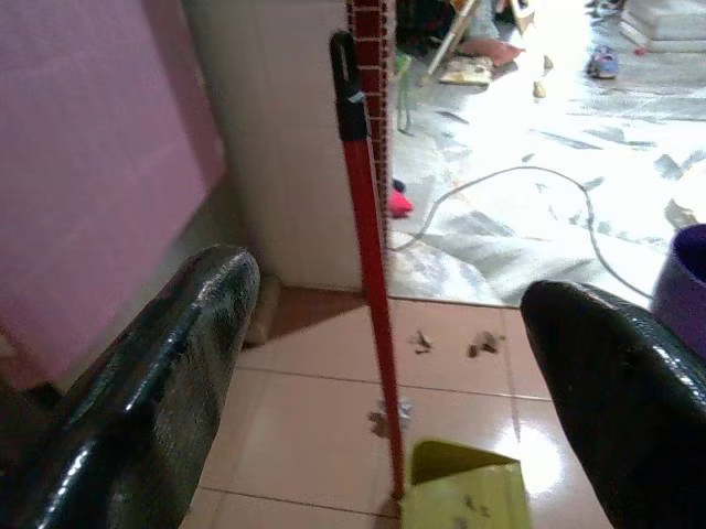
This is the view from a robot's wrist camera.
Between the spot at pixel [192, 50] and the spot at pixel [93, 149], the one lying at greater depth is the spot at pixel [192, 50].
Between the spot at pixel [544, 509] and the spot at pixel [24, 249], the one lying at greater depth is the spot at pixel [544, 509].
Between the spot at pixel [142, 55] and the spot at pixel [385, 24], the one lying at greater depth is the spot at pixel [385, 24].
